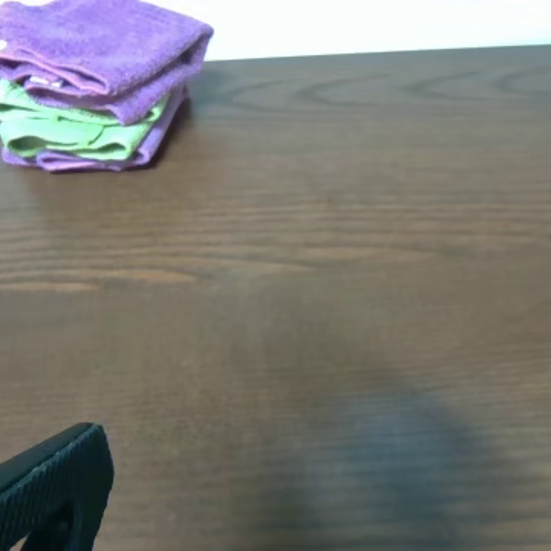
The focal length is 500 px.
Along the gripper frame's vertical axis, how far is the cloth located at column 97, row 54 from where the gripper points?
0.058m up.

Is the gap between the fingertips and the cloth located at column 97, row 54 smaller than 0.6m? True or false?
True.

